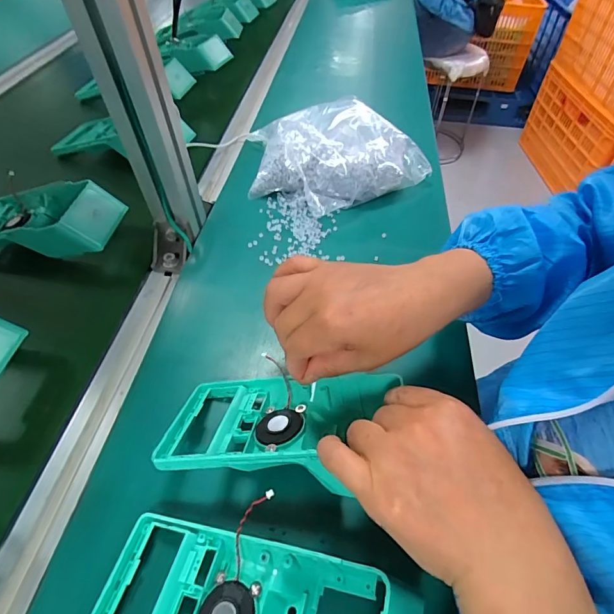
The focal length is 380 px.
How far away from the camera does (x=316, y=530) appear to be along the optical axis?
0.898 feet

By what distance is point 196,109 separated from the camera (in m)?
0.684

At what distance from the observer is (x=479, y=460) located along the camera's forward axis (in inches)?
7.44

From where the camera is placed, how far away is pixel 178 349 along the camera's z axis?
367mm

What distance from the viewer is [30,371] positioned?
14.52 inches

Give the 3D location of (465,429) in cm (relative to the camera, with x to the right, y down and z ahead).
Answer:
(8.4, 6.4, 19.8)

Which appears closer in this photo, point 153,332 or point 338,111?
point 153,332

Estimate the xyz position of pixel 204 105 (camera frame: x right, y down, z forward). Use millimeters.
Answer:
(-183, -368, 704)

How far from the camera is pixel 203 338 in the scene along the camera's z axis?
1.234ft

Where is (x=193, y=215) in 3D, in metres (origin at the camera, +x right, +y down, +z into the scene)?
(-0.121, -0.101, 0.426)

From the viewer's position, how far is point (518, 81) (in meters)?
2.000

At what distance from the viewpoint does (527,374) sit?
21.1 centimetres

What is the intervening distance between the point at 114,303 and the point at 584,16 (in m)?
2.053

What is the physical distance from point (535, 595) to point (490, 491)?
4.0 cm

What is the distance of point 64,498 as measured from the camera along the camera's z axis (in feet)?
0.983

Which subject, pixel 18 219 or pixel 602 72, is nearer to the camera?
pixel 18 219

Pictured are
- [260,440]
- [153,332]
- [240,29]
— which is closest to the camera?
[260,440]

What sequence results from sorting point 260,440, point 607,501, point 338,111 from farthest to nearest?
point 338,111
point 260,440
point 607,501

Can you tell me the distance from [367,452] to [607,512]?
0.118 m

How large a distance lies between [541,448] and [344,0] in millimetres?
1294

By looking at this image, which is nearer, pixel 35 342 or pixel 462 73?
pixel 35 342

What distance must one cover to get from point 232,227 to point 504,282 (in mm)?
312

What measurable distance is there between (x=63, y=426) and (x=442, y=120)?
220.9 centimetres
